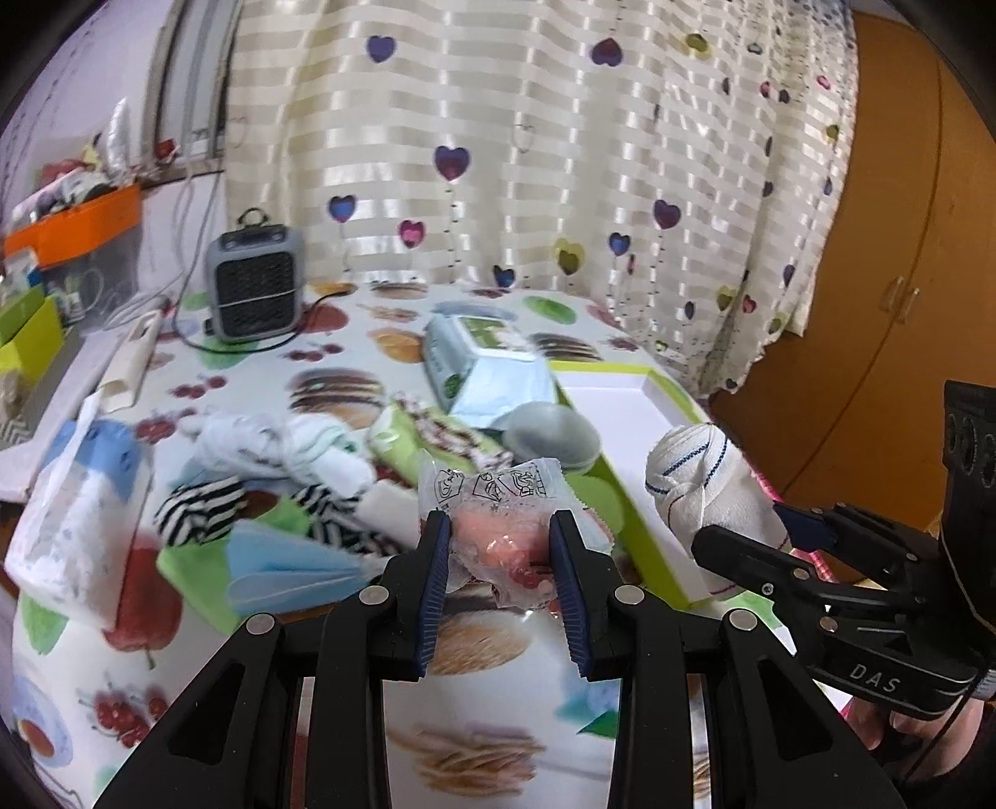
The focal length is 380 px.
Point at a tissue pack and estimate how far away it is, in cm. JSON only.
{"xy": [482, 366], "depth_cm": 30.9}
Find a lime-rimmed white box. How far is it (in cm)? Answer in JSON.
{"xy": [630, 402], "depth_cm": 43.4}
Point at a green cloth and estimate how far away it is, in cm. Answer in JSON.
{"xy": [198, 574], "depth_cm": 17.3}
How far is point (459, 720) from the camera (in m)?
0.160
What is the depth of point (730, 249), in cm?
73.3
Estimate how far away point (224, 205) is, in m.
0.430
